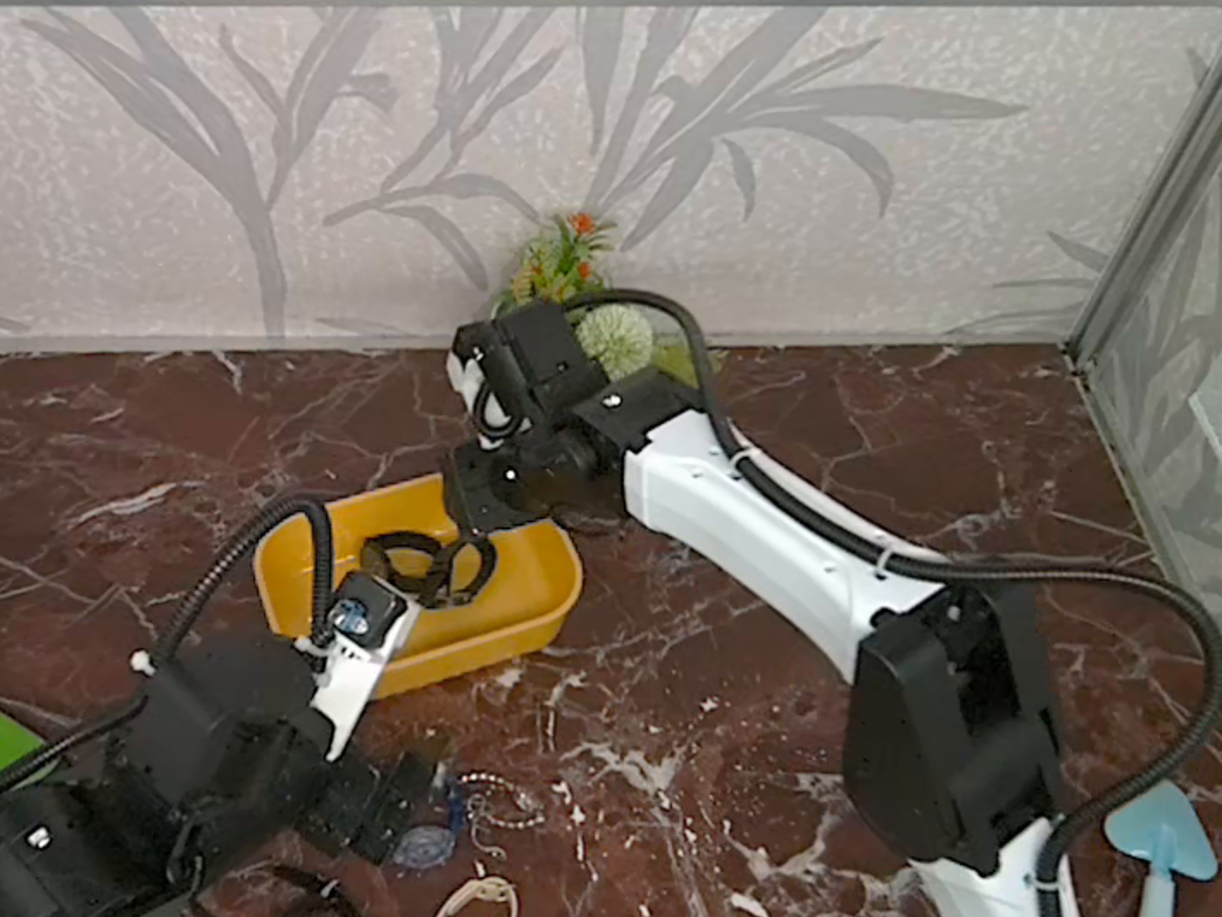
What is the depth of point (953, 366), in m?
1.223
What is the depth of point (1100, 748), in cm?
96.8
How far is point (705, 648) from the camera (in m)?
1.027
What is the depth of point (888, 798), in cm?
60.1
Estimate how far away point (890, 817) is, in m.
0.605
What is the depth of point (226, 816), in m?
0.587
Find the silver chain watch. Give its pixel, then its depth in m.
(505, 805), 0.926 m
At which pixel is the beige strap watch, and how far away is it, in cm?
(480, 910), 88.3 cm
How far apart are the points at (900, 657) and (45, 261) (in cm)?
89.7
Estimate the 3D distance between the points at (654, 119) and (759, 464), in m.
0.516
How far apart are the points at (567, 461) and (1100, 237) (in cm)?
73.9
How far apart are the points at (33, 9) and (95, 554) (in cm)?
44.6
